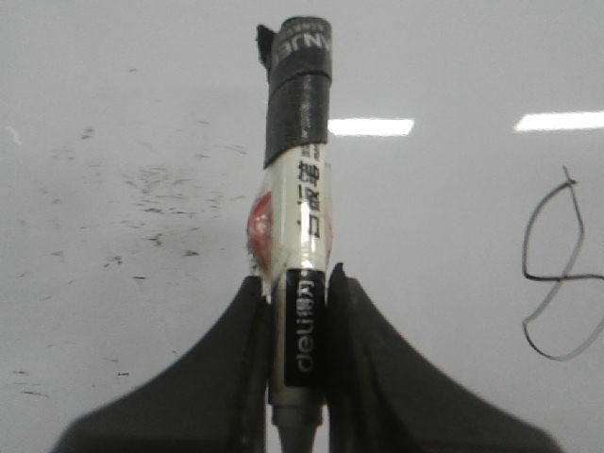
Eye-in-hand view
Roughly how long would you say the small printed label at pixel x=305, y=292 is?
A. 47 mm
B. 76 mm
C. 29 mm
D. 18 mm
C.
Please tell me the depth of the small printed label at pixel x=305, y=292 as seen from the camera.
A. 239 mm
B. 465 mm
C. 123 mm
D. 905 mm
C.
